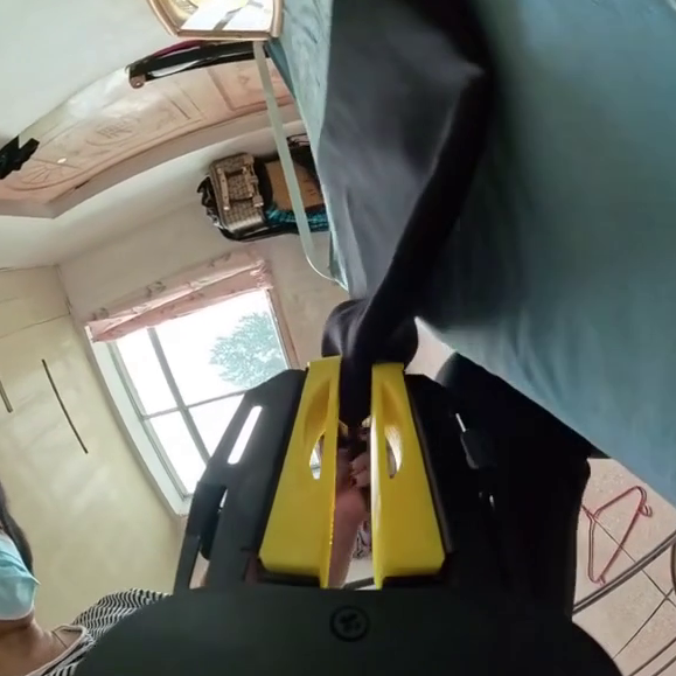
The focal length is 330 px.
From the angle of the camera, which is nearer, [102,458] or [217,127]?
[217,127]

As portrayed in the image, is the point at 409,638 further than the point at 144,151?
No

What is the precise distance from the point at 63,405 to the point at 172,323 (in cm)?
173.5

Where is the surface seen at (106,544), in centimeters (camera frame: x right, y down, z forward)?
(-295.4, 246.7, 301.6)

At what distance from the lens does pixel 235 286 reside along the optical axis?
3704 mm

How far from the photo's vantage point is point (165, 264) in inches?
141.55

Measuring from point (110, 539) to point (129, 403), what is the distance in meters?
1.918

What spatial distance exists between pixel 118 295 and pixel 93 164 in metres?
2.082

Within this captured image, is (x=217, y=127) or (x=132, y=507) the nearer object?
(x=217, y=127)

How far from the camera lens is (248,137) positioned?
2313 mm

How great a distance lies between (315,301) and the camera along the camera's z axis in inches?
154.06

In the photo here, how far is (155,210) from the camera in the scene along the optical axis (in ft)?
10.768

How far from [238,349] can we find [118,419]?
2.125 meters

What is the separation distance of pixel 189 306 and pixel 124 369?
149.3cm

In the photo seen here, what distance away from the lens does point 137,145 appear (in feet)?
6.514

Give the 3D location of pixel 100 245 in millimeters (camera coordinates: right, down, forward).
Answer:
(-2893, -1190, 3406)

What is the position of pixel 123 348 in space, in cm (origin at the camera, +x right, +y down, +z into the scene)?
(-294.2, 7.8, 399.7)

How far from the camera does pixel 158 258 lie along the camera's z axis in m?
3.564

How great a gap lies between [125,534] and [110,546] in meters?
0.341

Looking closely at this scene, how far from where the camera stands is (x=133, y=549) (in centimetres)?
340.8

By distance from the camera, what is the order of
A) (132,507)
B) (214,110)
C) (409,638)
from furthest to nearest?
1. (132,507)
2. (214,110)
3. (409,638)

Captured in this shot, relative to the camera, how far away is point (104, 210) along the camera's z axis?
2.666 meters

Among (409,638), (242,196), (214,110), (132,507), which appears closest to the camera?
(409,638)
